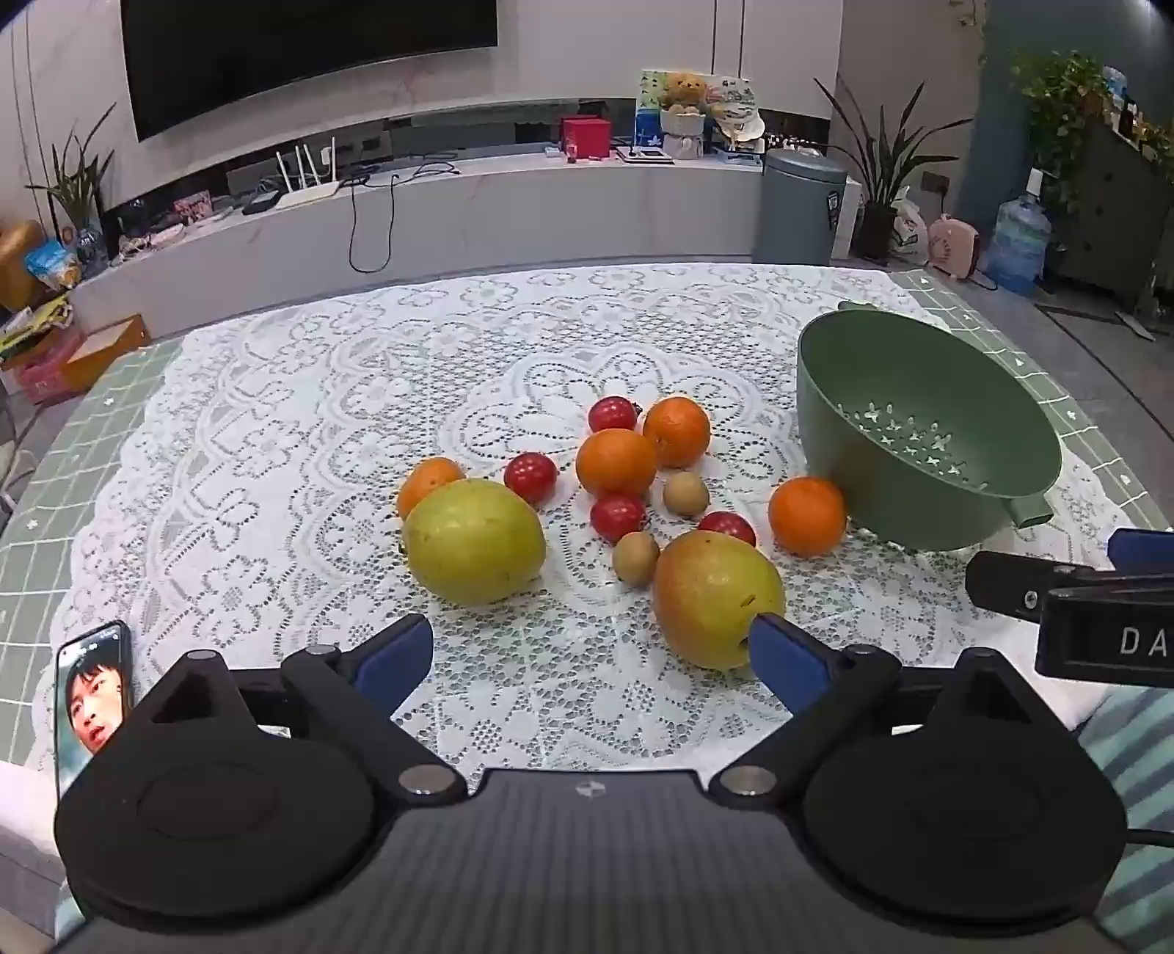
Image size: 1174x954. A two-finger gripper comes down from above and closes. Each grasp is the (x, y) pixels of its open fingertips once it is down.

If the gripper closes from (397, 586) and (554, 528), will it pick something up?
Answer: Yes

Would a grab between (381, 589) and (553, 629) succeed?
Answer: No

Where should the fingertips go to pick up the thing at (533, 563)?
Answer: [[395, 543], [564, 556]]

